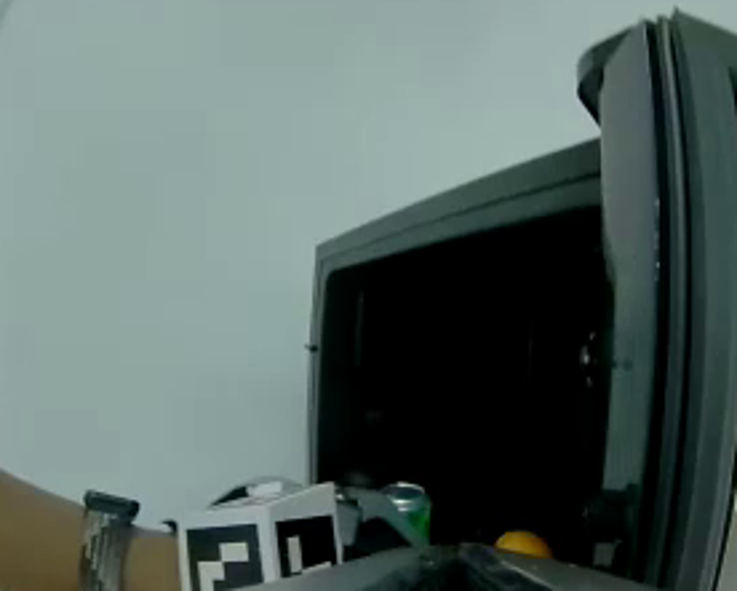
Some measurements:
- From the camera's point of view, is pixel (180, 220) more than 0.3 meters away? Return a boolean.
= true
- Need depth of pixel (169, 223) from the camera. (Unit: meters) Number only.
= 0.625
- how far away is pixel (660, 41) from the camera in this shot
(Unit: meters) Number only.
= 0.088
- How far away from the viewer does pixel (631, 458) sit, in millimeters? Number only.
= 86
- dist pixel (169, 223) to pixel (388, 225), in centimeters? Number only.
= 45.2
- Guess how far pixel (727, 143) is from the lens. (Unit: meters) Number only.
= 0.077
